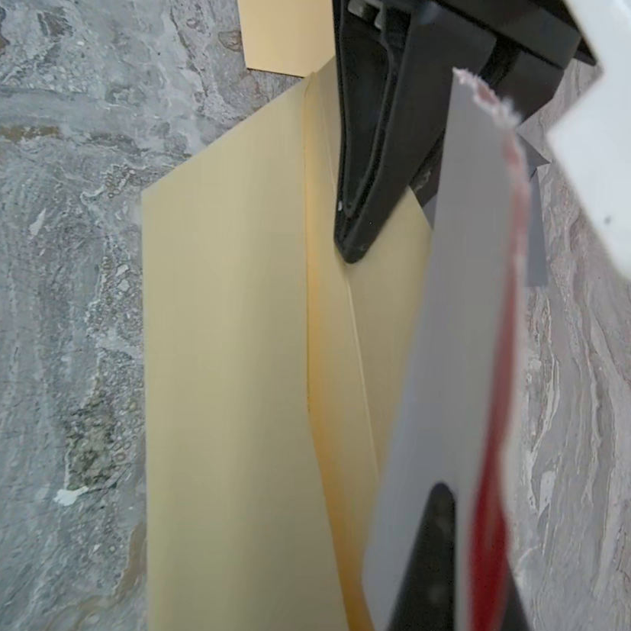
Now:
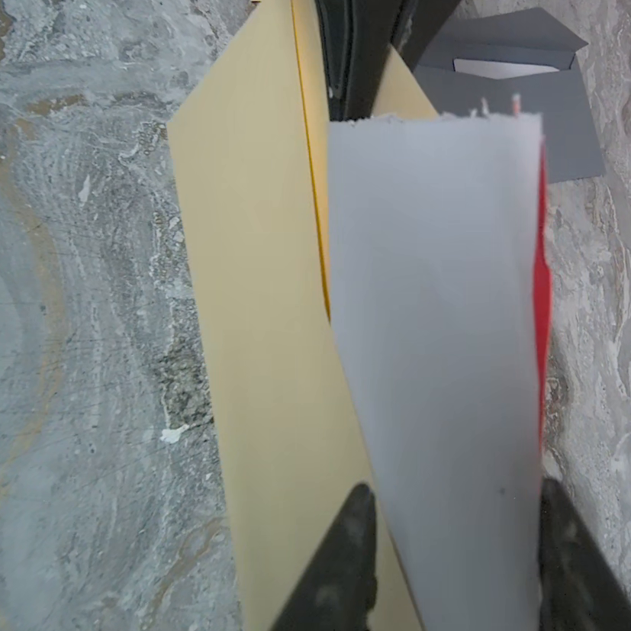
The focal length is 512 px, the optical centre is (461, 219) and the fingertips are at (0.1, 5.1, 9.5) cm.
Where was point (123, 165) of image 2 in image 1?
[84, 204]
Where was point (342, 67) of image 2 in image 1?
[359, 192]
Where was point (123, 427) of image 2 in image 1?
[16, 482]
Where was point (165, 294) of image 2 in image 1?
[95, 342]
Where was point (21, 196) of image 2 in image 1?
out of view
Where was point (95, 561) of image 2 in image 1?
out of view
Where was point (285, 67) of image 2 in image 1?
[293, 164]
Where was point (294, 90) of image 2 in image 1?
[298, 187]
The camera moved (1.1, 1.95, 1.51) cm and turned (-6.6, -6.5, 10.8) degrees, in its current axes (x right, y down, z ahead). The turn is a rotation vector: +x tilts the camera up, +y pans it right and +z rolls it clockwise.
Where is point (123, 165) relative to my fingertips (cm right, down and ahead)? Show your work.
In image 1: (84, 204)
Lens distortion: small, but non-square pixels can throw off triangulation
Depth ≈ 24.6 cm
Right of the camera ≈ -16.2 cm
Down from the camera ≈ -2.4 cm
Offset = (right, down, depth) − fingertips = (-16.2, -2.4, 24.6) − (0.1, 5.1, 9.5) = (-16.3, -7.5, 15.1) cm
Between the fingers? no
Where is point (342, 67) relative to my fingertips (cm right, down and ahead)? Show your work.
In image 1: (359, 192)
Lens distortion: small, but non-square pixels can throw off triangulation
Depth ≈ 13.8 cm
Right of the camera ≈ -3.2 cm
Down from the camera ≈ -3.8 cm
Offset = (right, down, depth) − fingertips = (-3.2, -3.8, 13.8) − (0.1, 5.1, 9.5) = (-3.3, -8.9, 4.3) cm
Between the fingers? no
